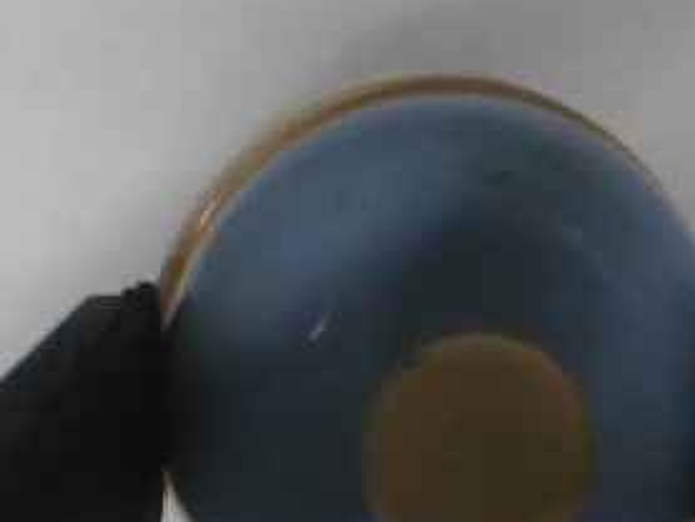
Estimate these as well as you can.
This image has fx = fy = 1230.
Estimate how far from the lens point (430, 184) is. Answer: Roughly 110 mm from the viewpoint.
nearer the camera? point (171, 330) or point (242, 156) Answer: Should be point (171, 330).
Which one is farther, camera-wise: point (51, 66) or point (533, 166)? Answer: I think point (51, 66).
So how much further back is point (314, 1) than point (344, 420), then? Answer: 98 mm more distance.
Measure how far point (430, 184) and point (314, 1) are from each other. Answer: I get 106 mm.
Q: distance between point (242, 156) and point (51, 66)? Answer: Estimated: 36 mm.
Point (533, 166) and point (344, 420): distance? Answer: 28 mm
